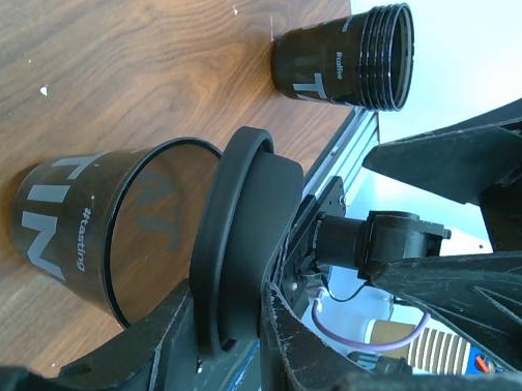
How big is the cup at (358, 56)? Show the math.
True span ~ 13.1 cm
Edge pixels: (272, 56), (412, 56)
Apparent span = 412 - 272 = 140 px
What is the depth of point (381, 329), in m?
0.823
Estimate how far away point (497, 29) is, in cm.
53.8
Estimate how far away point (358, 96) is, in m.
0.352
